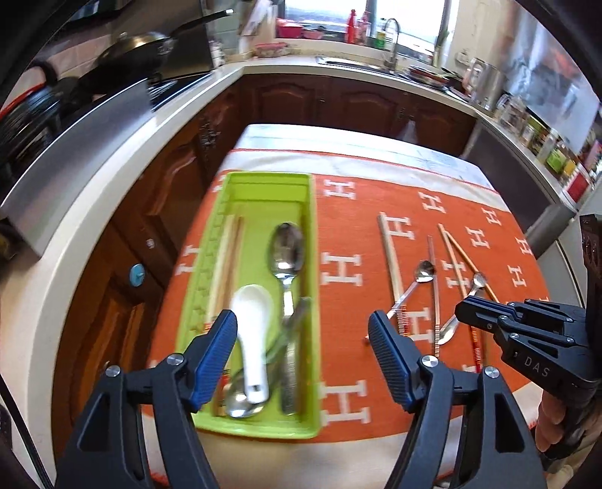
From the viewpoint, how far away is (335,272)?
266mm

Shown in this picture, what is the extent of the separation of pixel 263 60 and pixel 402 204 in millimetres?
956

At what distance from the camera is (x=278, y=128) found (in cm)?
48.6

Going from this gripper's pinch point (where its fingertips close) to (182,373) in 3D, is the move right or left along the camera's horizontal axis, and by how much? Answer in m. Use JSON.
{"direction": "left", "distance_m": 0.044}

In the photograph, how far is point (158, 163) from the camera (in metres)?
0.345

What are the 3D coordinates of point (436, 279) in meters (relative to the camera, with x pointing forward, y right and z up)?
(0.268, 0.181, -0.032)

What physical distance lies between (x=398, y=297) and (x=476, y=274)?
142 millimetres

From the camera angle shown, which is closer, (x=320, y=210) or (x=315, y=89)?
(x=320, y=210)

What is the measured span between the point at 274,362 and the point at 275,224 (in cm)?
17.4

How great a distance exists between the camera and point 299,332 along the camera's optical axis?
0.218 metres

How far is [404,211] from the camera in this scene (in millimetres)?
338

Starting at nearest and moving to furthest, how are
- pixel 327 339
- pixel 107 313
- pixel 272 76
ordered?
pixel 327 339 < pixel 107 313 < pixel 272 76

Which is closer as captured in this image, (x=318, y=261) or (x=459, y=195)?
(x=318, y=261)

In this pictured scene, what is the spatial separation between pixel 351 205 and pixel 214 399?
305 millimetres

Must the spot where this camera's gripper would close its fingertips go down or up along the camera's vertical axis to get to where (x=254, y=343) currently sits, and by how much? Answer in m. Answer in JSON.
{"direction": "down", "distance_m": 0.045}

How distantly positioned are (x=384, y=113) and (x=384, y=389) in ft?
3.359

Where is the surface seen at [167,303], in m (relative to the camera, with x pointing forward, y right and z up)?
(0.227, -0.149, -0.054)

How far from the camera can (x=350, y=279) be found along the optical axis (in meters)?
0.262

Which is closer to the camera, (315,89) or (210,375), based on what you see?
(210,375)

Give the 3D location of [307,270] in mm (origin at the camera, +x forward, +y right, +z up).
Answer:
(238, 8, -15)

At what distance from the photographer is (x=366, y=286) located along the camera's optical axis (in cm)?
25.8

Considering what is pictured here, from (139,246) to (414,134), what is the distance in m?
1.098

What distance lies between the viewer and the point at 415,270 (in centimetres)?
27.4

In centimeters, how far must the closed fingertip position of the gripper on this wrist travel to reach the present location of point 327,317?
11.2

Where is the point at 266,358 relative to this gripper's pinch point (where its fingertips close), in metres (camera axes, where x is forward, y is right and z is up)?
(0.066, -0.030, -0.059)

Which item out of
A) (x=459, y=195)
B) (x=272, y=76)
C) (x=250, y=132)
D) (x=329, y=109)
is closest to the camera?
(x=459, y=195)

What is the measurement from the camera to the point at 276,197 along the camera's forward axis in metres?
0.322
